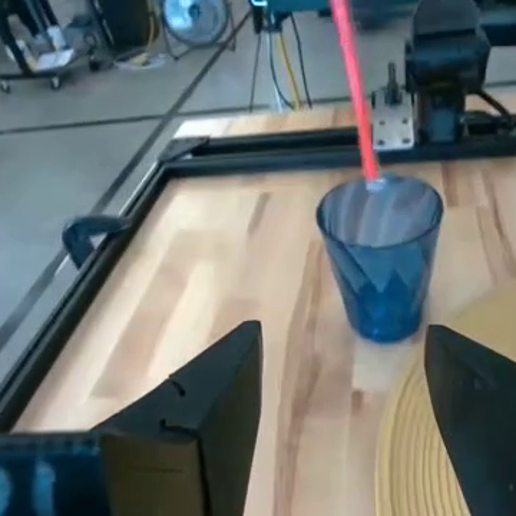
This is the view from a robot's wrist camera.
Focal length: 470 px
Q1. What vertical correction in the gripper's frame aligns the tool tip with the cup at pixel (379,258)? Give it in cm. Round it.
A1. Go 5 cm down.

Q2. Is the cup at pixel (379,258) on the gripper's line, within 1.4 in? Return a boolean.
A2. False

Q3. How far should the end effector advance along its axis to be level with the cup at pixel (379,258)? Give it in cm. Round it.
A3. Close to 20 cm.

